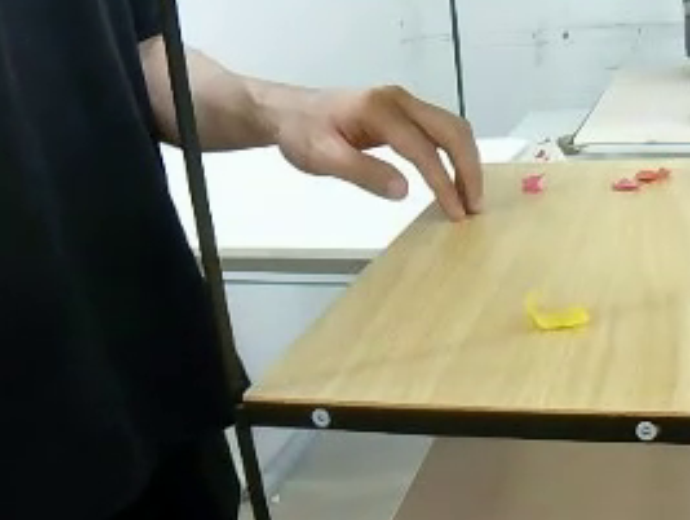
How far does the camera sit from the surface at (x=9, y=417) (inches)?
21 in.
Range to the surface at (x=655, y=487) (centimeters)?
54 cm.
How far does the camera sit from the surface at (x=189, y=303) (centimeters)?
70 cm.
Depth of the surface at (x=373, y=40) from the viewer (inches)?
119 in.
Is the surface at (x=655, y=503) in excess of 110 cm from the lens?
Nope.
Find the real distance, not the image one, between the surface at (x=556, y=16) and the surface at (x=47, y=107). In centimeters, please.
292 cm.
